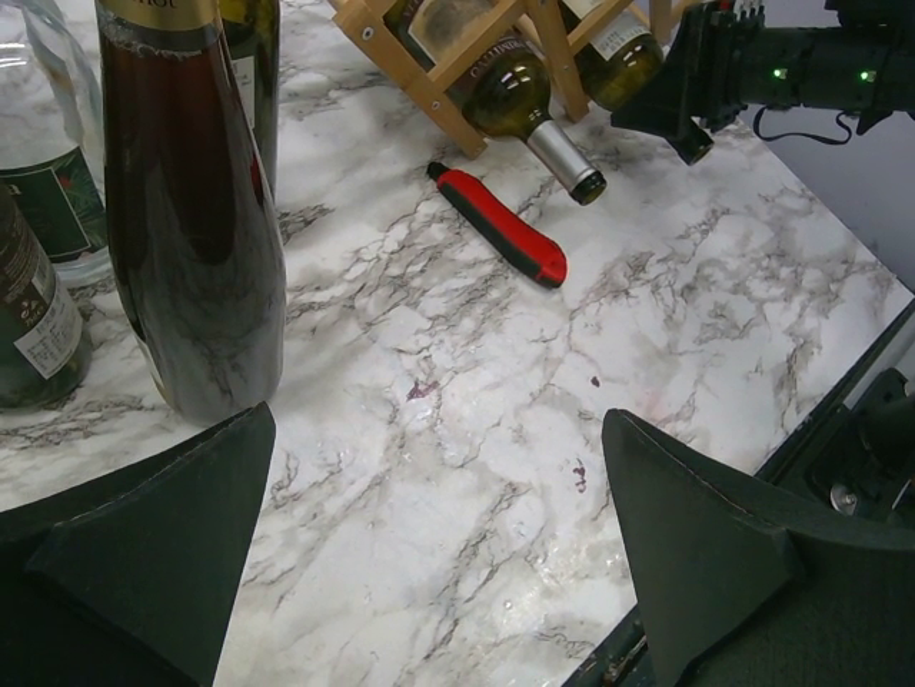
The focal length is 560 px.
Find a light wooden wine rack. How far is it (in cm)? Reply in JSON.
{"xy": [443, 113], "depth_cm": 44.0}
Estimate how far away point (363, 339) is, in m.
0.415
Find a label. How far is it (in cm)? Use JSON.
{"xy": [55, 193], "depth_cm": 29.7}
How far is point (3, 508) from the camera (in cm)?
30.4
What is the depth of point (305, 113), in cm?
49.7
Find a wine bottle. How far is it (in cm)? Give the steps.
Position in the image: (192, 221)
Edges: (107, 219), (269, 194)
Span in pixels = √((269 - 107)² + (219 - 194)²) = 164 px
Real span ≈ 6.0 cm
Depth = focal length × real span / span in pixels = 560 × 6.0 / 164 = 20.5 cm
